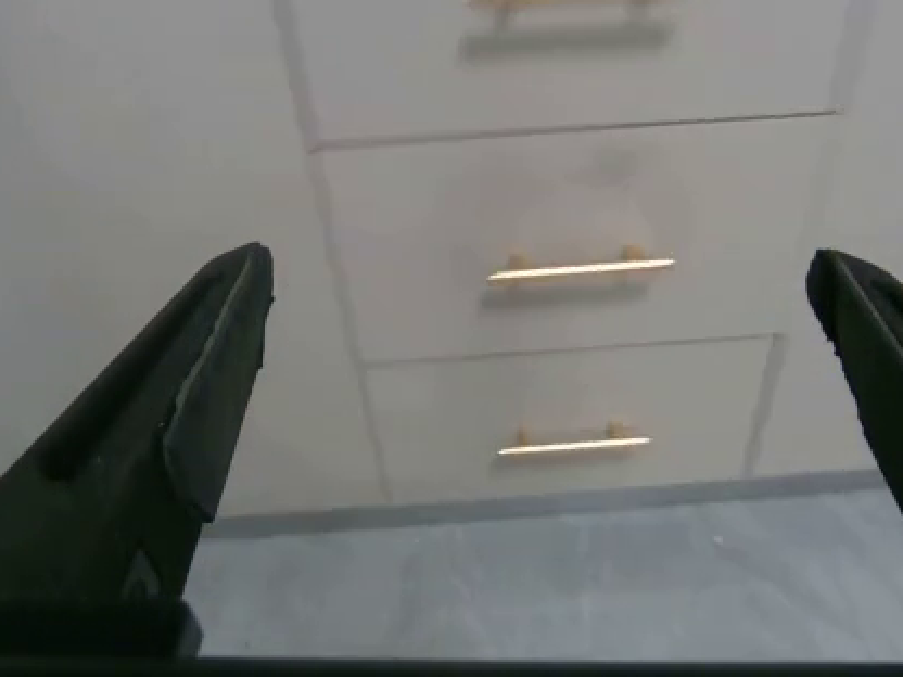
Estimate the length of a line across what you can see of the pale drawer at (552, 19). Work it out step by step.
Real span: about 39.7 cm
Edges: (296, 19), (843, 19)
Apparent span = 843 - 296 = 547 px
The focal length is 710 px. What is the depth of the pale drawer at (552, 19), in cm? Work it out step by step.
Depth = focal length * real span / apparent span = 710 * 39.7 / 547 = 51.5 cm
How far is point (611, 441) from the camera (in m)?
0.772
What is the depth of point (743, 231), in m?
0.632
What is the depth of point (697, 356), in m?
0.720
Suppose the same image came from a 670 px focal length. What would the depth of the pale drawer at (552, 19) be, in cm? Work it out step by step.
Depth = focal length * real span / apparent span = 670 * 39.7 / 547 = 48.6 cm
